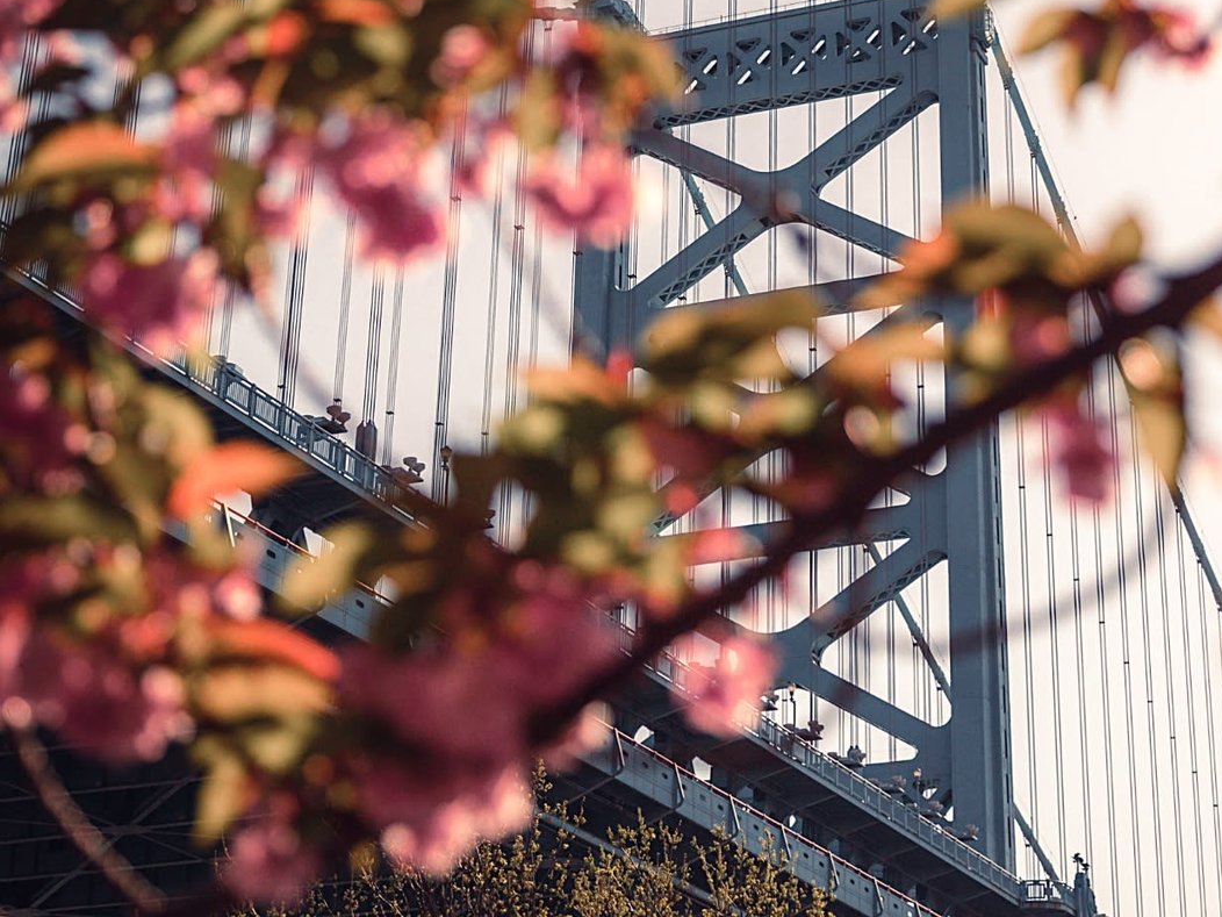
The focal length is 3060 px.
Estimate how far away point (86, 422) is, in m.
1.12
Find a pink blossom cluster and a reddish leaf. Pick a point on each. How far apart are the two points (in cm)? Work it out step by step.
Pink blossom cluster: pixel (447, 735), depth ≈ 105.5 cm
Reddish leaf: pixel (85, 155), depth ≈ 109.0 cm
Difference across the image ≈ 24.0 cm
Depth difference = 109.0 - 105.5 = 3.5 cm
Straight-line distance = √(difference across the image² + depth difference²) = √(24.0² + 3.5²) = 24.3 cm
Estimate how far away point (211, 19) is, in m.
1.11
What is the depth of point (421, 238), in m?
1.15
